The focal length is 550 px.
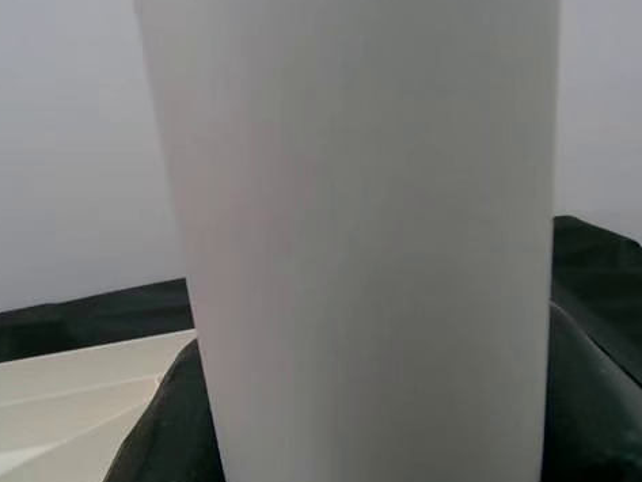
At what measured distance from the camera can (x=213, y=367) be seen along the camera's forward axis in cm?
5.9

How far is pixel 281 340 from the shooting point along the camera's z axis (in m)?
0.055

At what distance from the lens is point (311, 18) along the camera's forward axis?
0.052m

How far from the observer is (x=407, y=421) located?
54mm

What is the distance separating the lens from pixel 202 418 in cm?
6.2

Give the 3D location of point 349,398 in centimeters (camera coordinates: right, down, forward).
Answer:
(0.3, 1.6, 5.4)

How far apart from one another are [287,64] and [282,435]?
0.120 feet

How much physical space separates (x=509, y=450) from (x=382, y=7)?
0.046 meters

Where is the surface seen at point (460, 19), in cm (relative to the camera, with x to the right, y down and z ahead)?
(1.4, -2.1, 5.4)

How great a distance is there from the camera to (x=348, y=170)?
55 millimetres

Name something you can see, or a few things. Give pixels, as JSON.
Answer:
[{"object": "held leg", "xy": [357, 261]}, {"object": "tabletop", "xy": [6, 412]}]

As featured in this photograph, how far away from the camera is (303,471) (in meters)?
0.055

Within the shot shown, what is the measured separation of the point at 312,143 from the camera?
55 mm
